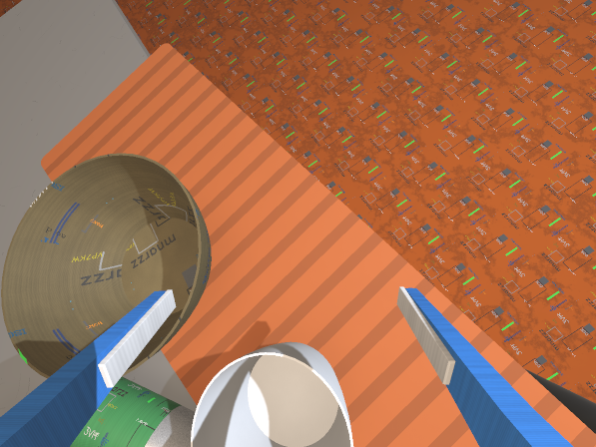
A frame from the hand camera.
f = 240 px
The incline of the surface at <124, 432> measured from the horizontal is 29 deg.
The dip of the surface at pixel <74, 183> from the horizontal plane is 74 deg.
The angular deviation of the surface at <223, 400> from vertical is 8 deg.
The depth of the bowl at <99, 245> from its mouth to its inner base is 2.8 inches.
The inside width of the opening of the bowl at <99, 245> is 6.6 inches.
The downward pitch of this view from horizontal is 73 deg.
